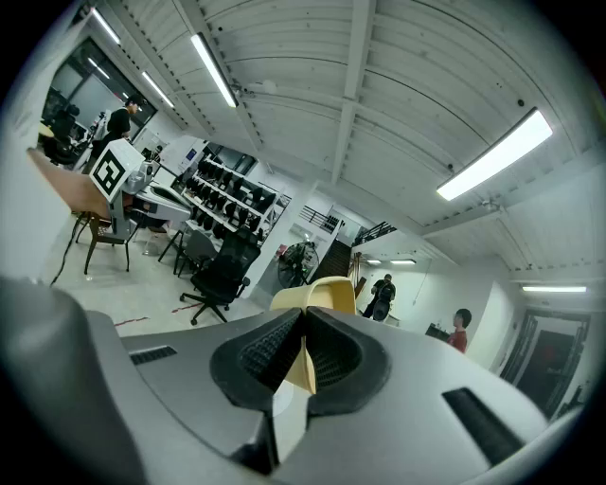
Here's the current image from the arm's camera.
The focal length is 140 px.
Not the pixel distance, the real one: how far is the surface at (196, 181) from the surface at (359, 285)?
Best guess: 5.23 metres.
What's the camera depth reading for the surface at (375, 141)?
Roughly 1.56 metres.
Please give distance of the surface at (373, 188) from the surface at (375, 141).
1.04 metres or so.
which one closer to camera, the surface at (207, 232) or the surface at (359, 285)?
The surface at (207, 232), I think.
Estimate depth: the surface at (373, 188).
Close to 2.48 metres.
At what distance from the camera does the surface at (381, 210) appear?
The depth is 2.63 metres.
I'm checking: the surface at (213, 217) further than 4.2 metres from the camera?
no
